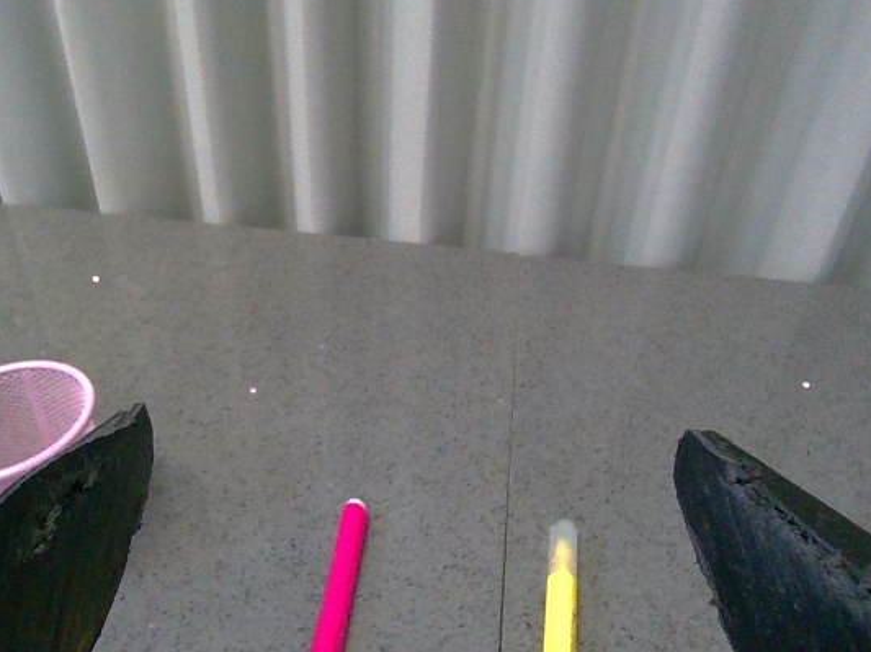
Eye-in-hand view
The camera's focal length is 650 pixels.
For the pink cup to have a smaller x coordinate than the yellow pen located at [561, 605], which way must the x-axis increase across the image: left or right? Answer in JSON.
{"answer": "right"}
Suppose the pink pen located at [332, 626] and the pink cup swapped spots. In the image, which side of the pink pen located at [332, 626] would the pink cup then be on: left or right? Answer in JSON.
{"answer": "right"}
If something were placed exactly halfway between the yellow pen located at [561, 605] and the pink pen located at [332, 626], would it appear to the right of the yellow pen located at [561, 605]? Answer in JSON.
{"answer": "no"}
If a waterline drawn on the image rose steadily from its bottom edge, which of the yellow pen located at [561, 605] or the pink cup would it reach last? Answer in JSON.
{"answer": "the pink cup"}
